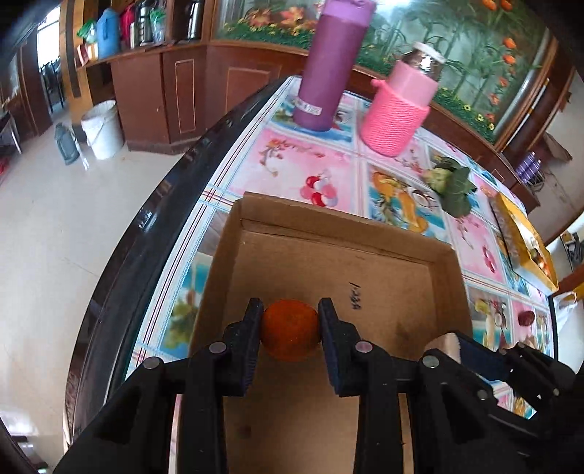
- pixel (429, 346) z-depth: 126 millimeters
- depth of pixel (222, 154): 221 millimeters
- viewer distance to pixel (191, 229): 173 millimeters
- pixel (473, 151) camera range: 943 millimeters
